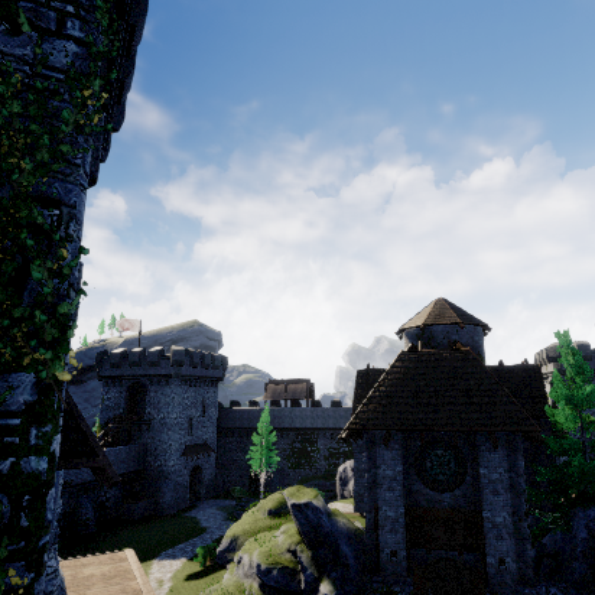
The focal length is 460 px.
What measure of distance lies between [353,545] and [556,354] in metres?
40.9

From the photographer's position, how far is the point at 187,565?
32.4m

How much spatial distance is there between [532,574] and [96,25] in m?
19.7

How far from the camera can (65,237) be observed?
673 centimetres

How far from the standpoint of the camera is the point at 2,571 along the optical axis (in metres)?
5.65

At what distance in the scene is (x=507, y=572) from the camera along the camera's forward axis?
15666 millimetres

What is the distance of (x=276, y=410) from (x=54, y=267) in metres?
57.5

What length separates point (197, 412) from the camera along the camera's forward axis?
183 feet

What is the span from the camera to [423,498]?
1734cm

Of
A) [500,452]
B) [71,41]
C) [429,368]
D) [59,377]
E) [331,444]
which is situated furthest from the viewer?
[331,444]

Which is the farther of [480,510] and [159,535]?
[159,535]

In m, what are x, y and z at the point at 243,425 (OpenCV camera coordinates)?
(-7.00, 17.37, 63.12)

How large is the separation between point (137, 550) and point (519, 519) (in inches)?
1224

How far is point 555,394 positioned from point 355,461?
47.3ft

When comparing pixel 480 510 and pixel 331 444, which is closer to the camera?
pixel 480 510

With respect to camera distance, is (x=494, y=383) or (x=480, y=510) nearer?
(x=480, y=510)

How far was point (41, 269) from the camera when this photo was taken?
6.48 m

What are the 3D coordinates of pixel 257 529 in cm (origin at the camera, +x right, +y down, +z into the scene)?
(-195, 1215, 2433)

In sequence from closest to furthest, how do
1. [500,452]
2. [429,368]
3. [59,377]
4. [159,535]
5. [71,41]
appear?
[59,377], [71,41], [500,452], [429,368], [159,535]

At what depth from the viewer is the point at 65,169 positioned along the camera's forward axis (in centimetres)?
694

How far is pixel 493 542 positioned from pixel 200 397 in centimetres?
4490

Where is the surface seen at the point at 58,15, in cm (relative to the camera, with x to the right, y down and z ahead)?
(-360, -429, 730)

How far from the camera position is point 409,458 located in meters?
17.8
